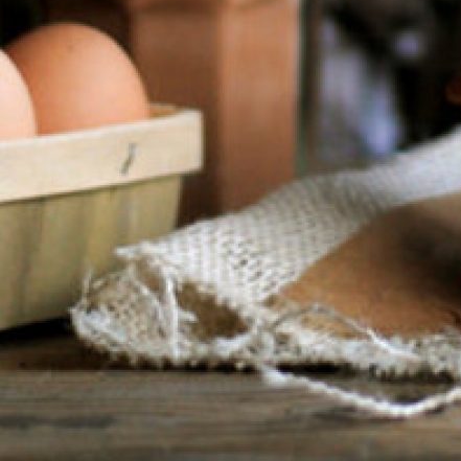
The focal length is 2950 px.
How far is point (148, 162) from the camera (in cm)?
75.7
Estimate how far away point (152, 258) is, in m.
0.720
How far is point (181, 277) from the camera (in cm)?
71.8
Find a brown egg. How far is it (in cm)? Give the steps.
Pixel: (78, 77)
Opposite edges: (9, 44), (147, 114)
Apparent span = sqrt((147 - 9)^2 + (114 - 44)^2) = 155 px
Actual span ≈ 4.0 cm
Distance from the camera = focal length * actual span / apparent span = 2950 * 4.0 / 155 = 76.1 cm
